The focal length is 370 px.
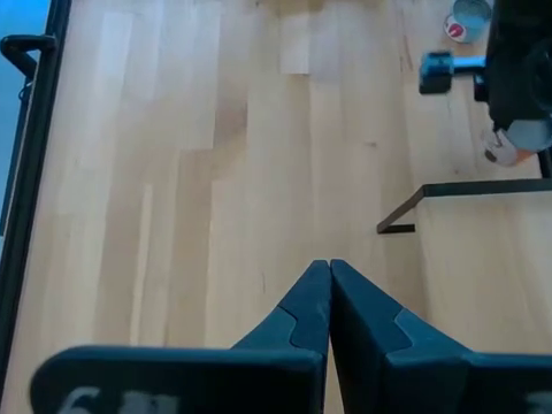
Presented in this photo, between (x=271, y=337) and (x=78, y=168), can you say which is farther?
(x=78, y=168)

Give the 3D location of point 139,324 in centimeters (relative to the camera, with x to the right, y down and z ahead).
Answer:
(-17.2, 14.9, 47.5)

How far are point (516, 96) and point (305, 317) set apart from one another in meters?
0.360

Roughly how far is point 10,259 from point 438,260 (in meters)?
0.517

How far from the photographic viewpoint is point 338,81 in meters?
0.566

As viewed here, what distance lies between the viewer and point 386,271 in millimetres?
486

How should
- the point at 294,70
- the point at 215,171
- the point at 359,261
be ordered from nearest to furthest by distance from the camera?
the point at 359,261 < the point at 215,171 < the point at 294,70

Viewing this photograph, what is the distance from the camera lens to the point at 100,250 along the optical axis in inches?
19.76

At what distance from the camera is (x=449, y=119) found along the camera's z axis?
0.545m

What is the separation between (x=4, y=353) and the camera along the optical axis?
464 millimetres

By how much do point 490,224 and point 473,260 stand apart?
0.133 feet

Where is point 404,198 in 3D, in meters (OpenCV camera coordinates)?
(0.179, -0.012, 0.513)

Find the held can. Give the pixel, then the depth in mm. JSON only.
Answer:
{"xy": [519, 131], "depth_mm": 375}

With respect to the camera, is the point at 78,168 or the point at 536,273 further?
the point at 78,168

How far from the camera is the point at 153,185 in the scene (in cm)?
52.5

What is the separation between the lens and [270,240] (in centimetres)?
50.1

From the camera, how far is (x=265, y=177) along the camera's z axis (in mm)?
525

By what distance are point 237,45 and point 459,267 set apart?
1.507ft
